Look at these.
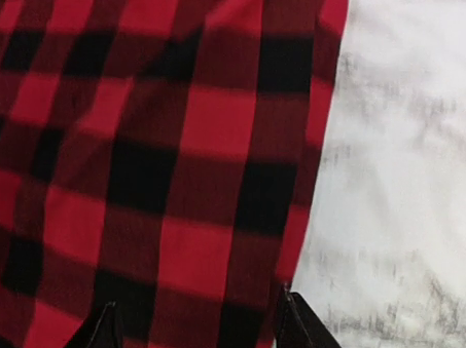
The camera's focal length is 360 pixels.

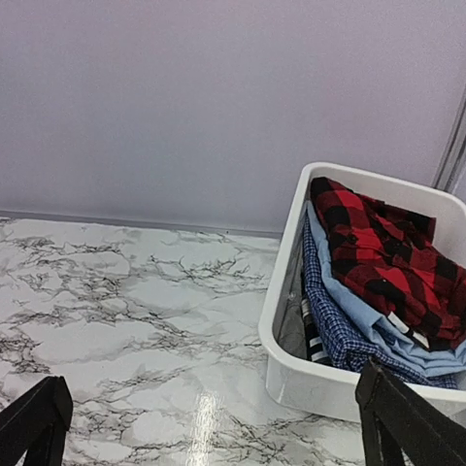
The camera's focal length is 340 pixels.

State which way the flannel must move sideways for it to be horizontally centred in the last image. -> left
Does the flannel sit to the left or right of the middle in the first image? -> left
